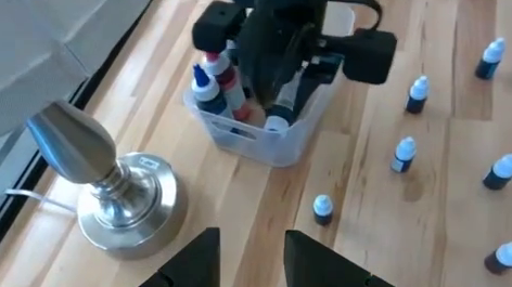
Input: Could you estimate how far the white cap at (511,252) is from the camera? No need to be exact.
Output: Close to 29 cm.
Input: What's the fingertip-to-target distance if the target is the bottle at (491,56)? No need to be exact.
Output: approx 44 cm
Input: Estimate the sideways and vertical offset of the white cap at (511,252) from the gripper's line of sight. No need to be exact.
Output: Move 23 cm right and 9 cm down.
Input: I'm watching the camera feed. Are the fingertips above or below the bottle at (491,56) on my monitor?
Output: In the shot, the fingertips are below the bottle at (491,56).
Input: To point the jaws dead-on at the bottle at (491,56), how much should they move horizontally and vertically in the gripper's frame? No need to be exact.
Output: Move the gripper 29 cm right and 6 cm up.
